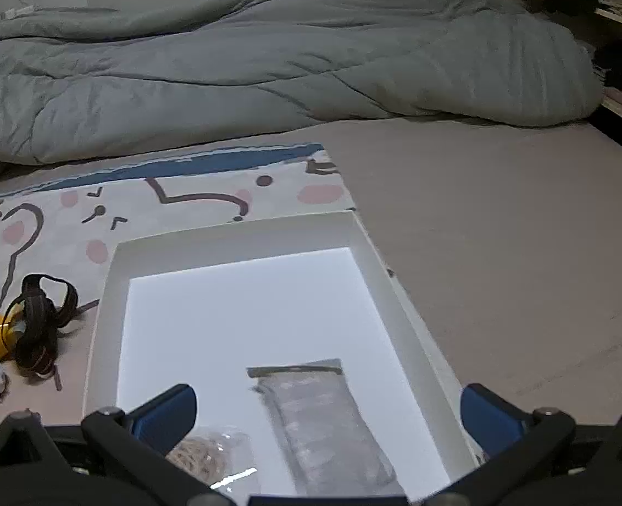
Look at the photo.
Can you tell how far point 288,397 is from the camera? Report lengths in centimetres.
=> 30
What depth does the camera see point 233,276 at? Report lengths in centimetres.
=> 44
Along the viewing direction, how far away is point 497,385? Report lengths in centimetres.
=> 34
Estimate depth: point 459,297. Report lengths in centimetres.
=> 44
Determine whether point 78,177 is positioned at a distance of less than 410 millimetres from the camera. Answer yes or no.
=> no
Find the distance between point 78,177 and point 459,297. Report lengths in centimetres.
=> 60
